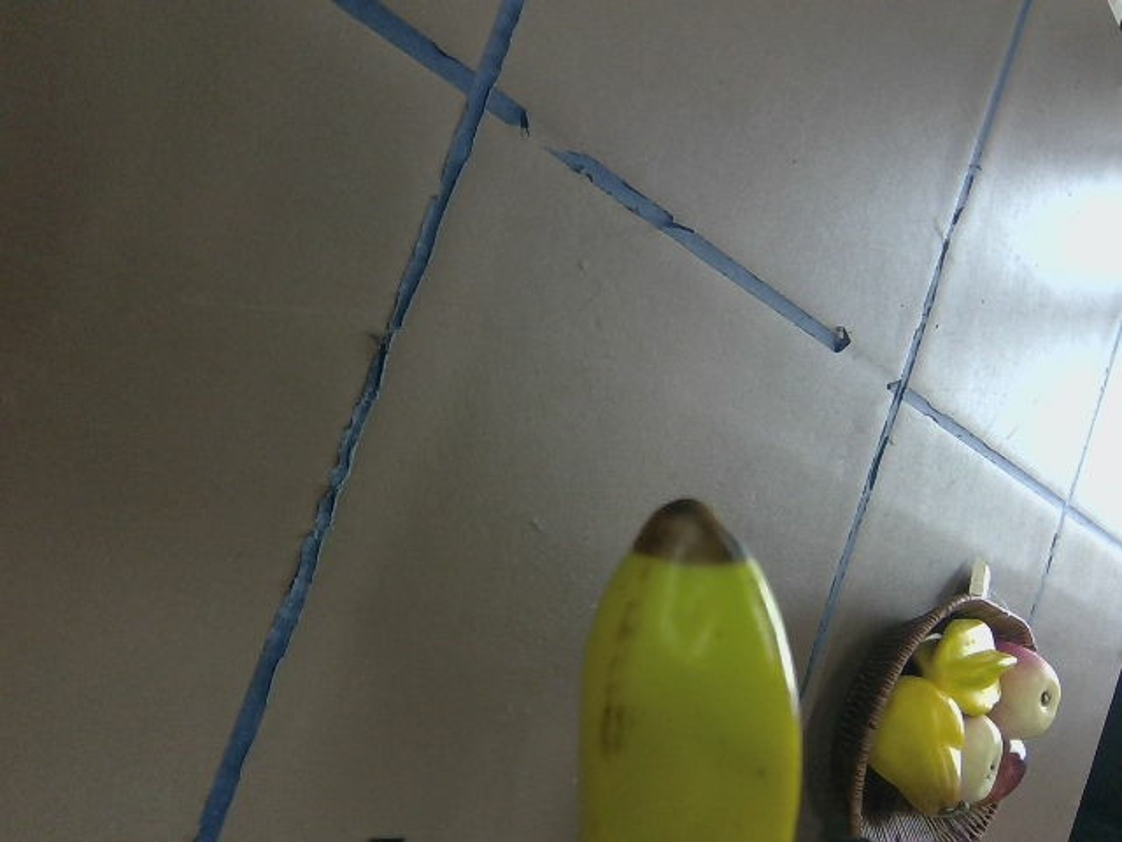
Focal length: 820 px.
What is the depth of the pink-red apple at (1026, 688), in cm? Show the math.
Real span ≈ 7.1 cm
Edge pixels: (1021, 737), (1030, 650)
Apparent span = √((1030 - 1021)² + (737 - 650)²) = 87 px
Depth = focal length · real span / apparent span = 820 · 7.1 / 87 = 66.9 cm
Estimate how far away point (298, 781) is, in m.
0.334
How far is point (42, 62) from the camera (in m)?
0.238
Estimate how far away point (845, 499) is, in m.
0.568
